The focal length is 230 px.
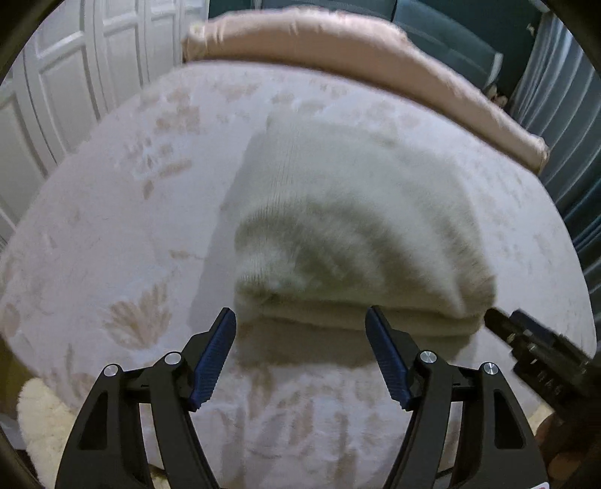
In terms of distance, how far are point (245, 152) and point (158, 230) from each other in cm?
15.2

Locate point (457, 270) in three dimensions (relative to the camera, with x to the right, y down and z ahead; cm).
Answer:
(13.4, 1.6, 16.7)

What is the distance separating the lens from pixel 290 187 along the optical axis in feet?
0.522

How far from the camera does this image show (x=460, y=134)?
1.787 feet

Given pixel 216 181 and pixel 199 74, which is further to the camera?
pixel 199 74

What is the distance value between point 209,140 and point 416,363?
0.338 m

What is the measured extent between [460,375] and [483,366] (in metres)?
0.011

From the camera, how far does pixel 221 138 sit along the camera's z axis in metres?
0.289

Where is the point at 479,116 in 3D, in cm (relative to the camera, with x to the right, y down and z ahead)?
(69.8, -53.1, 58.9)

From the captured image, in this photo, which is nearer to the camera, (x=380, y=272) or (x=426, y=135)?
(x=380, y=272)

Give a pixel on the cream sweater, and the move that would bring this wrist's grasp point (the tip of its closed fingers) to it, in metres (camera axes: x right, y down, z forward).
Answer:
(349, 233), offset (0.032, -0.047, 0.020)

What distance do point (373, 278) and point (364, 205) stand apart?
5.2cm

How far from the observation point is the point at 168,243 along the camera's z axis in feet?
0.629

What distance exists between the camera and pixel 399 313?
0.175m

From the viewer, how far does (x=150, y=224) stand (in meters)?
0.198

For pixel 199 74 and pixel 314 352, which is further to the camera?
pixel 199 74

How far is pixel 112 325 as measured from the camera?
141mm

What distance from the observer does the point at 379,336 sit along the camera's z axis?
0.093 metres

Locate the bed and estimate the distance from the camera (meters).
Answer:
[113,241], 0.179 meters
